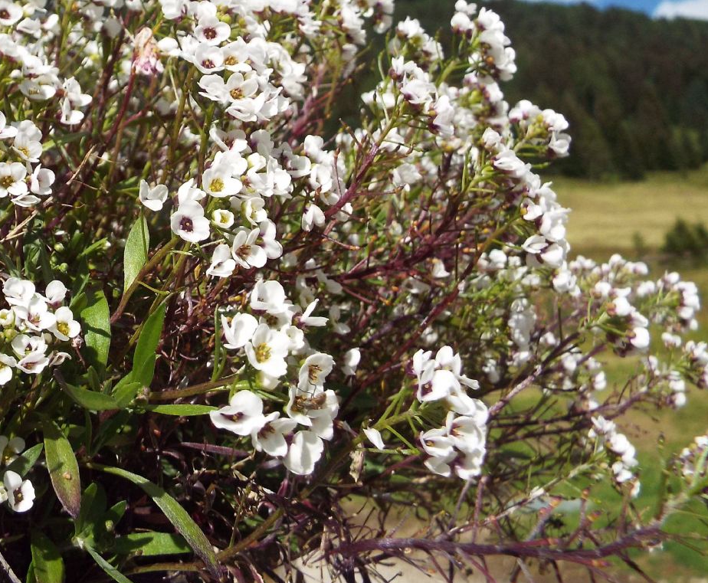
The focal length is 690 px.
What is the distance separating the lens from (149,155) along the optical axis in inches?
41.5

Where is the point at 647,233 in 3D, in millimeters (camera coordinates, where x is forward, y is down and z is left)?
(21882, -1849, -9301)

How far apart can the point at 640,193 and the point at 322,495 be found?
114 feet

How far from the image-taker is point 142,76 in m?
1.08

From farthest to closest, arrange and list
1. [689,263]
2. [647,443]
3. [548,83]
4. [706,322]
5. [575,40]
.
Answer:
[575,40]
[548,83]
[689,263]
[706,322]
[647,443]

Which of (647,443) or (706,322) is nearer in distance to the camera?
(647,443)

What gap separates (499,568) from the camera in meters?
2.22

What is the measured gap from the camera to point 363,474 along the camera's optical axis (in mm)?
902

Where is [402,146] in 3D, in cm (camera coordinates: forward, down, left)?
(95, -20, -7)

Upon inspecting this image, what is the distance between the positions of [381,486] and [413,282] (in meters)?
0.29

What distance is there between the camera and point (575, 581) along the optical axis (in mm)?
2466

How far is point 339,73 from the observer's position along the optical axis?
3.88 ft

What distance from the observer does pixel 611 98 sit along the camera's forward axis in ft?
139

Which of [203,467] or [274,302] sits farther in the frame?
[203,467]

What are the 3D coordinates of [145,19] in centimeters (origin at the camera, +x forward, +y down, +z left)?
(101, -40, 30)

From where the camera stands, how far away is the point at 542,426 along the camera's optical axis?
111cm

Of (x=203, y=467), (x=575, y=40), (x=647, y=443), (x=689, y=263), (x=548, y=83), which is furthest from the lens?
(x=575, y=40)

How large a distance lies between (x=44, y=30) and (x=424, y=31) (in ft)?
1.94

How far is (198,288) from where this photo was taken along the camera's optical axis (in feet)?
2.55

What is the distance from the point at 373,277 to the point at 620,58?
53.7 m

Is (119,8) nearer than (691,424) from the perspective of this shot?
Yes

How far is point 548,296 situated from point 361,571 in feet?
2.66

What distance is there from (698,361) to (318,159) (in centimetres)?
78
